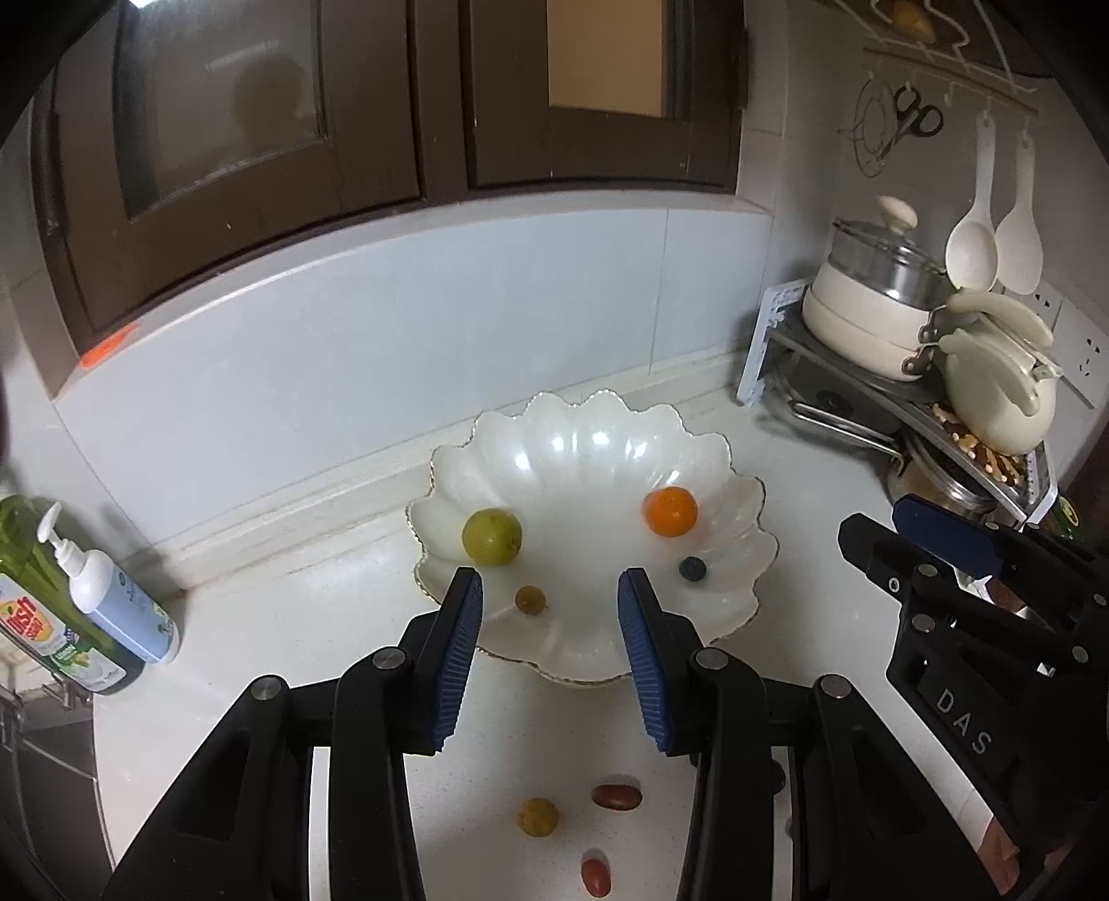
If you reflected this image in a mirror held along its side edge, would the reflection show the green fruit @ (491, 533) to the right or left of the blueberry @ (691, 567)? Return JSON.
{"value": "right"}
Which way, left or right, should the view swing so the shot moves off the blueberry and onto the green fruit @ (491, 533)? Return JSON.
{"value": "left"}
